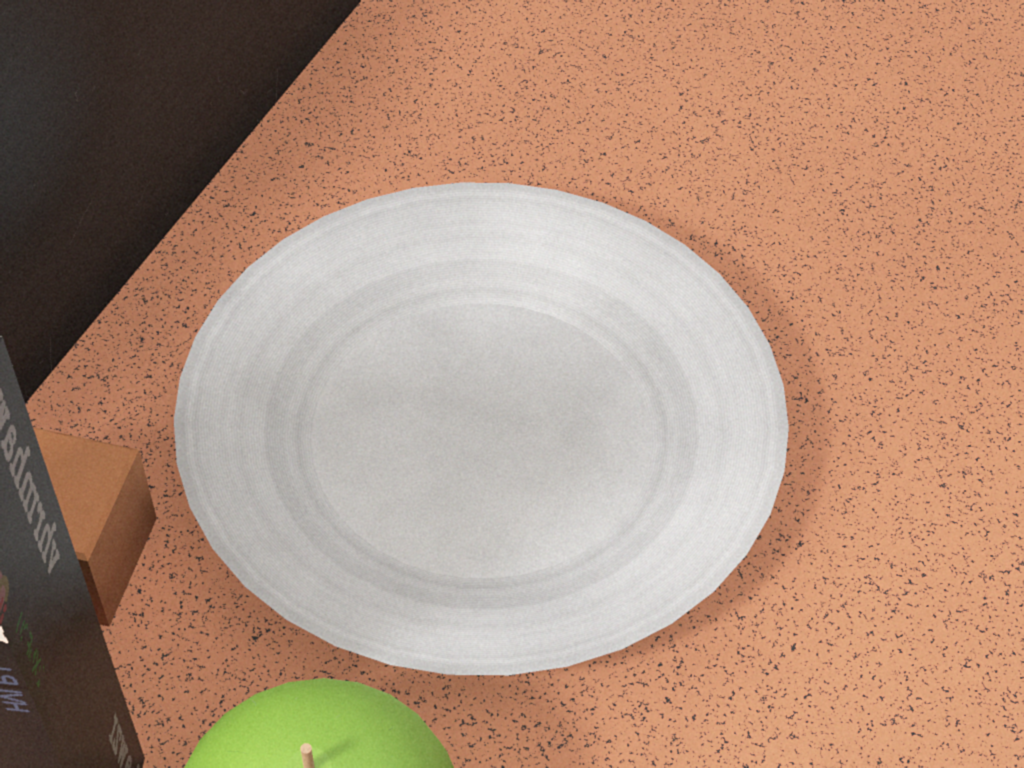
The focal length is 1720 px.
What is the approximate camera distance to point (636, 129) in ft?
2.034

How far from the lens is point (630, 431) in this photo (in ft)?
1.747

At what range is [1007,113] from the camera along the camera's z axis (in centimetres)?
62.9

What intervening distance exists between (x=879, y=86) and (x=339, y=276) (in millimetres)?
220

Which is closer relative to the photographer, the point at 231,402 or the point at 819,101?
the point at 231,402

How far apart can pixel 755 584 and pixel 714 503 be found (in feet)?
0.087

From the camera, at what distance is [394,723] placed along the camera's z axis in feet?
1.347

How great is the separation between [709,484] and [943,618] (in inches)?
3.05

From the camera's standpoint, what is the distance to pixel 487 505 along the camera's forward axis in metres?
0.515

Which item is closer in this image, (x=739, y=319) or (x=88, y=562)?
(x=88, y=562)

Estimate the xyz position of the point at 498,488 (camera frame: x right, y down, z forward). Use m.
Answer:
(-0.004, 0.031, 0.519)

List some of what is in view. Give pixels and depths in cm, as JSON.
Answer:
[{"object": "plate", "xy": [481, 429], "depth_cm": 53.2}]

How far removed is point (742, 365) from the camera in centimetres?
53.3

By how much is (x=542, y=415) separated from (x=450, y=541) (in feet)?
0.178

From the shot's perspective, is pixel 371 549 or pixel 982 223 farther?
pixel 982 223

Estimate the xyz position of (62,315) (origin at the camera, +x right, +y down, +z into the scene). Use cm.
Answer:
(-14.1, -2.1, 54.1)

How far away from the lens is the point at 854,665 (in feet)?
1.604

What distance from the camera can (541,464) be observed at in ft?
1.720
